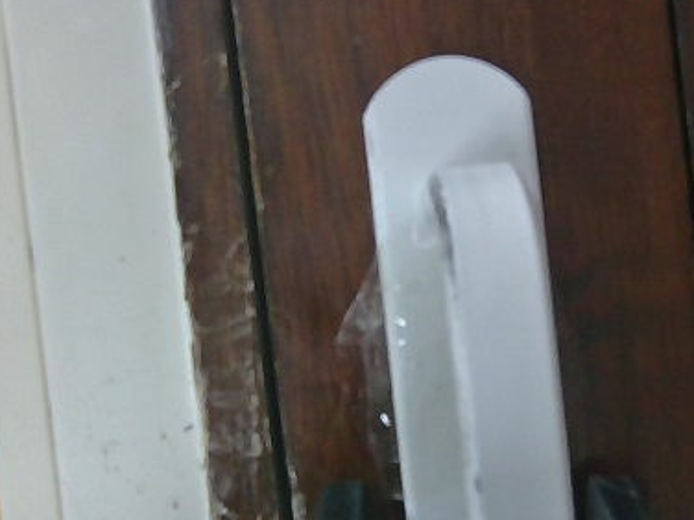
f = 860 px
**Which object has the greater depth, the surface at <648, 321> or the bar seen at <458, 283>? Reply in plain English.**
Of the surface at <648, 321> and the bar seen at <458, 283>, the camera is farther from the surface at <648, 321>.

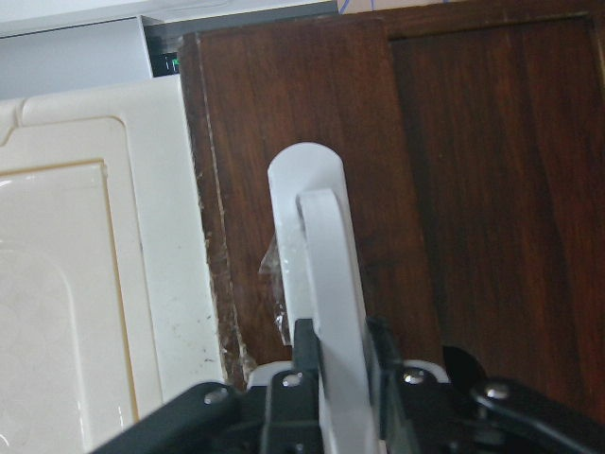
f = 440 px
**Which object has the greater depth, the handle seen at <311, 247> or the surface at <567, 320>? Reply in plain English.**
Of the handle seen at <311, 247> and the surface at <567, 320>, the camera is farther from the surface at <567, 320>.

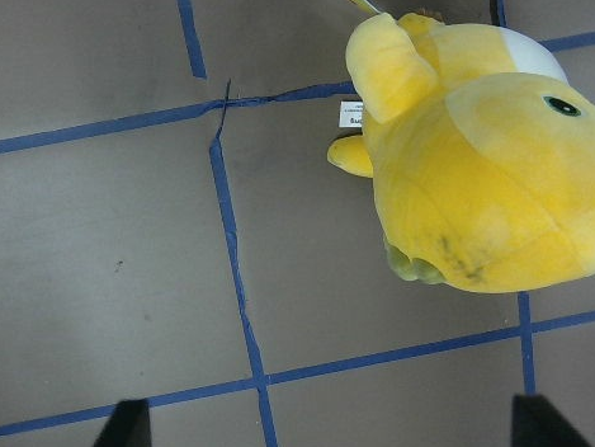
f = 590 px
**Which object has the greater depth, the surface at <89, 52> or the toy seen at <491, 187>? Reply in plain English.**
Of the surface at <89, 52> and the toy seen at <491, 187>, the camera is farther from the surface at <89, 52>.

